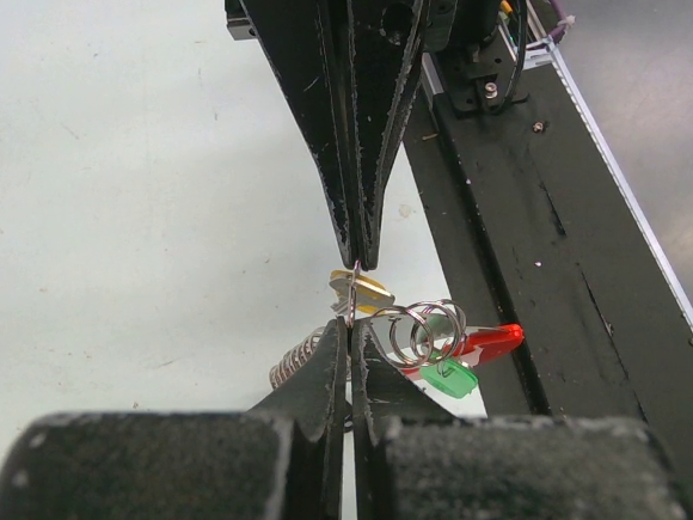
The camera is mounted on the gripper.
Out of pixel x=424, y=206 and pixel x=540, y=505, which one is the farther away? Answer in a sentence.
The more distant is pixel x=424, y=206.
Compute the depth of pixel x=602, y=65 in camera coordinates. I need it in millimetres. Tell me briefly.
Close to 434 mm.
what's the real distance pixel x=656, y=514 to pixel x=612, y=128
I need it in millimetres. Tell me briefly.
Estimated: 455 mm.
Quick one: depth of pixel x=83, y=402, in millimetres? Answer in a sentence.
It's about 343 mm away.
Camera distance of pixel x=656, y=514, in millimetres? Tell me briefly.
Looks like 29 mm.
